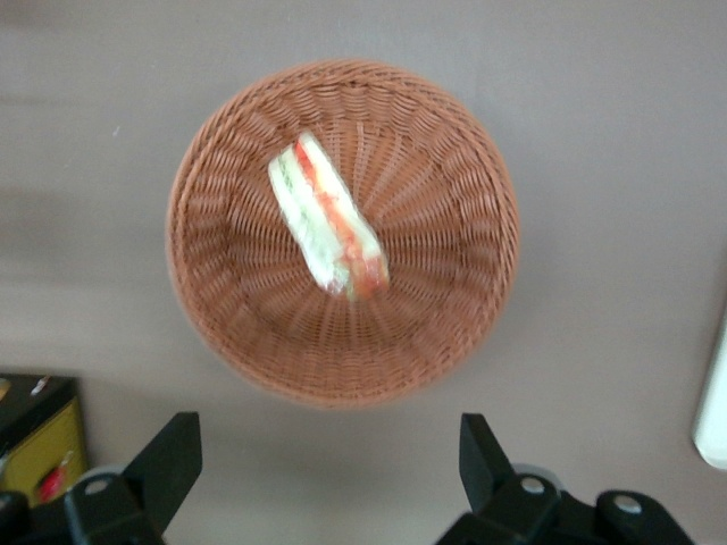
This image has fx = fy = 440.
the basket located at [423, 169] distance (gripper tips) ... 282 mm.
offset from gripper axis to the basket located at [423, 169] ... Right by 64 mm, up by 109 mm.
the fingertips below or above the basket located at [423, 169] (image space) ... Below.
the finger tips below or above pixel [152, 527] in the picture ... Above.
